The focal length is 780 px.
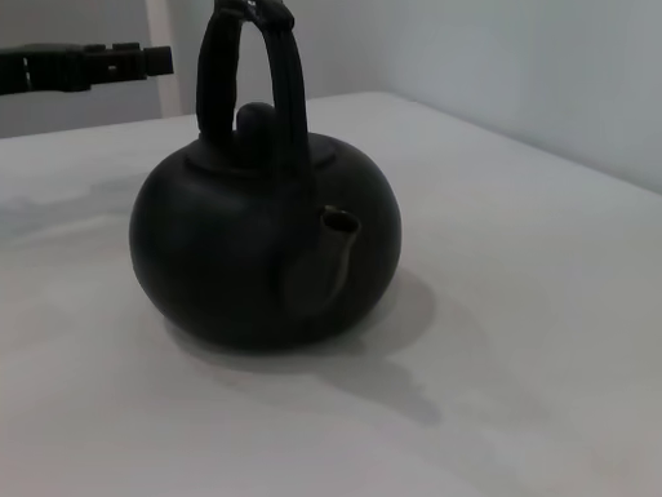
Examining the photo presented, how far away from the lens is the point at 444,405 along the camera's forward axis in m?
0.334

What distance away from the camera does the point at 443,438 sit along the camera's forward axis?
1.033 feet

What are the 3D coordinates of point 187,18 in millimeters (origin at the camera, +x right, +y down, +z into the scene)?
(-252, -404, 1386)

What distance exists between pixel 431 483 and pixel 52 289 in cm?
26.1

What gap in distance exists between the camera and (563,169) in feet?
2.025

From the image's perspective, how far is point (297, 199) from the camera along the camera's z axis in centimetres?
34.1

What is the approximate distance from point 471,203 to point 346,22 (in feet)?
1.405

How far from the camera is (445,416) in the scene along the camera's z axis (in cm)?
32.7

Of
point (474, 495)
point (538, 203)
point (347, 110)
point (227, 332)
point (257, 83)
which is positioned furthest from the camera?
point (257, 83)

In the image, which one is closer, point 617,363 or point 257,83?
point 617,363

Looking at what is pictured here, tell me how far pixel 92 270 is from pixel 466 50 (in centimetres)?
41.9

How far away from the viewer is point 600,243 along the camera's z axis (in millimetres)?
485

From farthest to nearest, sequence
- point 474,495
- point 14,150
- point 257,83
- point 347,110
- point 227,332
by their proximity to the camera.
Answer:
point 257,83 → point 347,110 → point 14,150 → point 227,332 → point 474,495

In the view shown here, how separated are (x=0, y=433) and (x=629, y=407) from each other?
26.3 centimetres

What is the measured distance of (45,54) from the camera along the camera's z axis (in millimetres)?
528

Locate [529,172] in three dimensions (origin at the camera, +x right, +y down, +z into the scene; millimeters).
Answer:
(156, -60, 614)

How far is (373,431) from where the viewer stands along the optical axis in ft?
1.051

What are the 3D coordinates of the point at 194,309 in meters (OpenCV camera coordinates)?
(-0.062, 0.027, 0.354)

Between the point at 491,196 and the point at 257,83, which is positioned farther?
the point at 257,83

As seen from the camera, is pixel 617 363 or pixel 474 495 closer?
pixel 474 495

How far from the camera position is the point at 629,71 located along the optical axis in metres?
0.566

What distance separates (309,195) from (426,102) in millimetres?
494

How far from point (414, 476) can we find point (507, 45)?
1.561 feet
